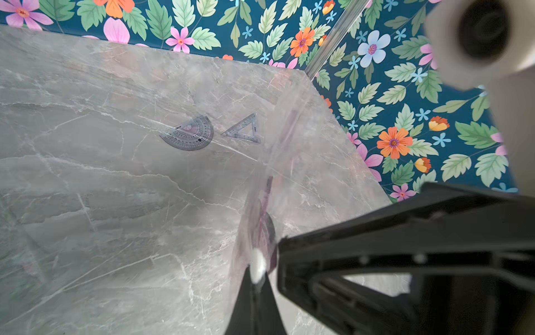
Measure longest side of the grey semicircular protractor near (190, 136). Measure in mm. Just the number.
85
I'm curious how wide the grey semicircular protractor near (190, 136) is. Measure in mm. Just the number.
55
